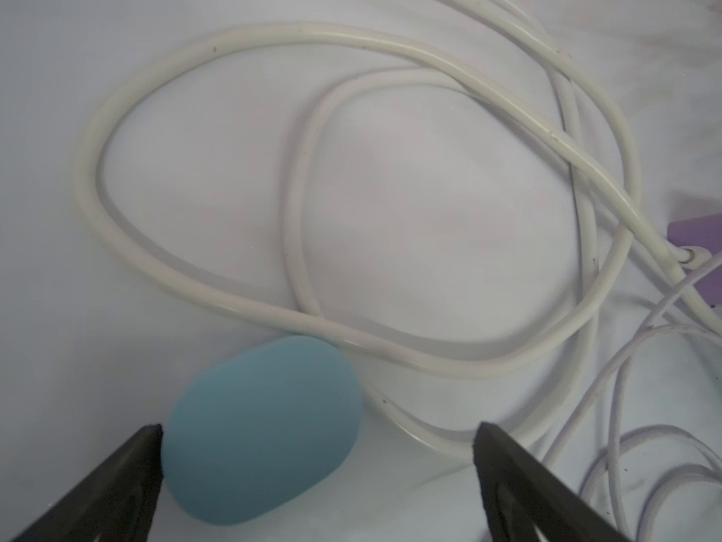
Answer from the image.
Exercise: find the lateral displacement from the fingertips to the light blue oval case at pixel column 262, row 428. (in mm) left 16 millimeters
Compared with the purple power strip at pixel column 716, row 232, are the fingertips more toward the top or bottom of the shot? bottom
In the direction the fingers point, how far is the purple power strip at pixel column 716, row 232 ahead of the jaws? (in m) approx. 0.109 meters
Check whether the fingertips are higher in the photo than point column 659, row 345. no
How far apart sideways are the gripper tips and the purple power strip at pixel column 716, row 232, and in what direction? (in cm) right 22.1 centimeters
